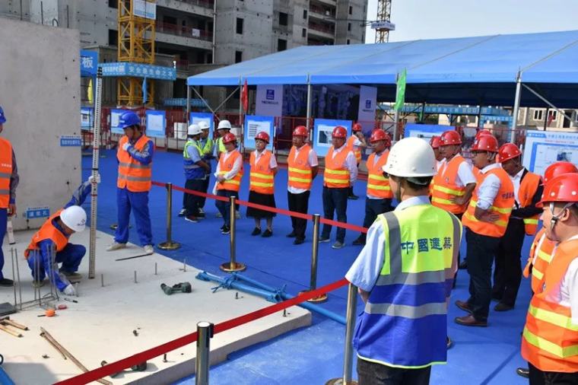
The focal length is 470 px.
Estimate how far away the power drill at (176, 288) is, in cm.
528.9
